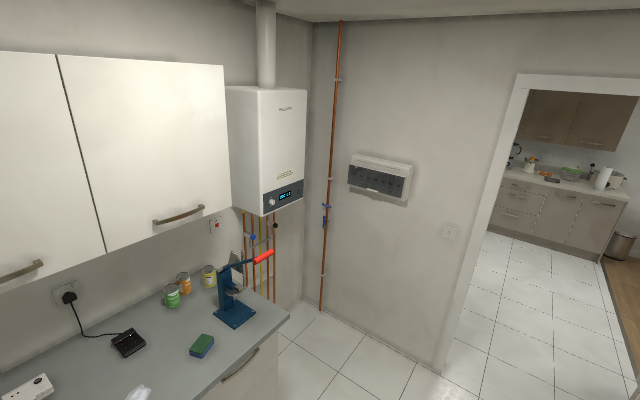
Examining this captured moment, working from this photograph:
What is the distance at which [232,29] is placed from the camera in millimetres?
1572

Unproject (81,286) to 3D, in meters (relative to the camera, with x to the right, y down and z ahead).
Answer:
(-1.038, 0.377, 1.310)

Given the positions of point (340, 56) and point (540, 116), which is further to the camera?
point (540, 116)

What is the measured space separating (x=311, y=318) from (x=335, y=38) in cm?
226.4

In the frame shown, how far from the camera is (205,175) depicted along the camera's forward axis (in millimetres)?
1299

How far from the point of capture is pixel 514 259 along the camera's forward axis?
382.7 centimetres

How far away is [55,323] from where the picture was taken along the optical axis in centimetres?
126.6

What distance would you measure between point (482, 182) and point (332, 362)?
5.554ft

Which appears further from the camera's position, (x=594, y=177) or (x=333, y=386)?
(x=594, y=177)

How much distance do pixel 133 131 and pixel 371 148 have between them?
1.45 metres

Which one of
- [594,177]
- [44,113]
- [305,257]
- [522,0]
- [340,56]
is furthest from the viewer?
[594,177]

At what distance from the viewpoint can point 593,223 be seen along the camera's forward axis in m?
3.73

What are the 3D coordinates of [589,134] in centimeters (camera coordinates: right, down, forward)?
(332.4, -80.8, 371.4)

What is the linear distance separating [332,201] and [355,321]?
110.1 cm

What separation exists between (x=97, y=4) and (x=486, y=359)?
321.7 centimetres

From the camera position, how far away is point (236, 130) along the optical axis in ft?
5.38

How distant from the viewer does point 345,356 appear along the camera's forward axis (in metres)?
2.37

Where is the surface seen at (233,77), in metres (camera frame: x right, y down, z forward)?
(-0.476, -0.674, 1.655)

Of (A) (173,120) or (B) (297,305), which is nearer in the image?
(A) (173,120)

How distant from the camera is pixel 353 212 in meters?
2.32

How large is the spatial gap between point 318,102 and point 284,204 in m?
0.84

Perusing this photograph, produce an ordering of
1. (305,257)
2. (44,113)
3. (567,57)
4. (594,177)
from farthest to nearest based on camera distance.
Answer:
(594,177), (305,257), (567,57), (44,113)

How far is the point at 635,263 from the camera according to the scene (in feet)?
12.81
